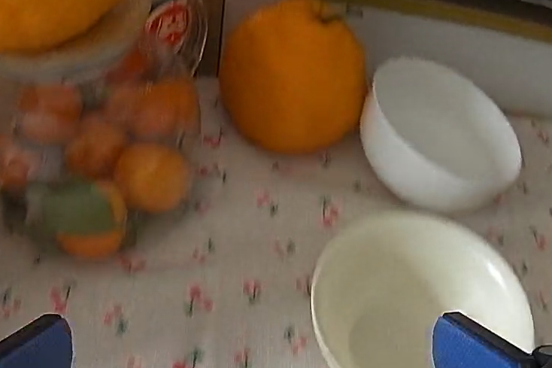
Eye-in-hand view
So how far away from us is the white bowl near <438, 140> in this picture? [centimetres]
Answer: 37 cm.
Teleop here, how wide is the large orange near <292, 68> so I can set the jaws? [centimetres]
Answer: 9 cm.
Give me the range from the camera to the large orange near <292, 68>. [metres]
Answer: 0.32 m.
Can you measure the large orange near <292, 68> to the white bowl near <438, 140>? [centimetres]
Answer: 12 cm.
